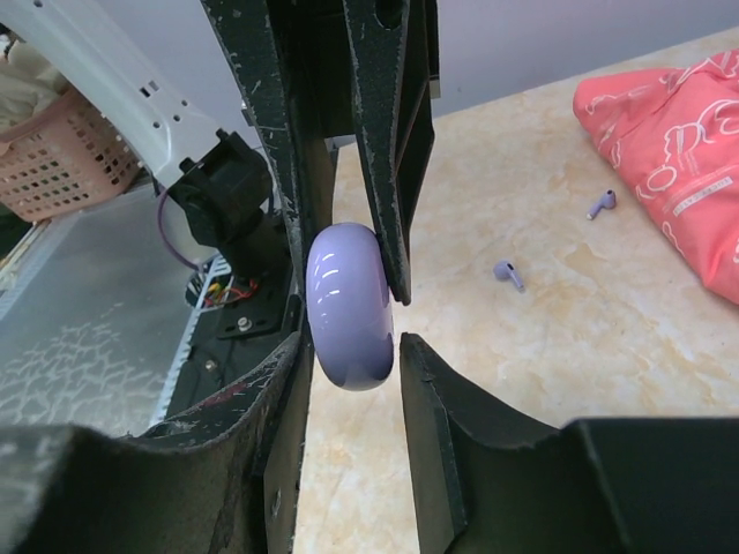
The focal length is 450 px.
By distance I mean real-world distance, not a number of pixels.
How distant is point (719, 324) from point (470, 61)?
0.49 m

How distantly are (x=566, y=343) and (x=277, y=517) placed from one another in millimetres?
294

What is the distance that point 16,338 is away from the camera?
1.910 ft

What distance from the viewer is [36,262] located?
2.366ft

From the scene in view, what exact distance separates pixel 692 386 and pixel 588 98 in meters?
0.31

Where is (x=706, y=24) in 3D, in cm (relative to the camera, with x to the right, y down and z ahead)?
(44.8, -34.1, 59.6)

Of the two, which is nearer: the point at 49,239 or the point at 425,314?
the point at 425,314

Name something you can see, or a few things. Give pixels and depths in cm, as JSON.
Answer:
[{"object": "case", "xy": [350, 307], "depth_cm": 11.3}]

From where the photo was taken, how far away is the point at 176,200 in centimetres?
41.0

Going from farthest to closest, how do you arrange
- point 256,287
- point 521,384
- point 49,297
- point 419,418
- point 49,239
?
point 49,239, point 49,297, point 256,287, point 521,384, point 419,418

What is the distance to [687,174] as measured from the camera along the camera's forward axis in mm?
329

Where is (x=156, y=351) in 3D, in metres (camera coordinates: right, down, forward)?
(-0.225, 0.075, 0.475)

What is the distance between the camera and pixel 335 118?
17.3 cm

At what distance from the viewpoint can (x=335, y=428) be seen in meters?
0.35

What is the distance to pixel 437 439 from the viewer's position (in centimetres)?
7.1

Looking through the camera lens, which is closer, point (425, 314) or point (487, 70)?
point (425, 314)

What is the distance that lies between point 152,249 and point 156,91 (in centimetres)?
30.2

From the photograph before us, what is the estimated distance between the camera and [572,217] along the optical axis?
16.48 inches
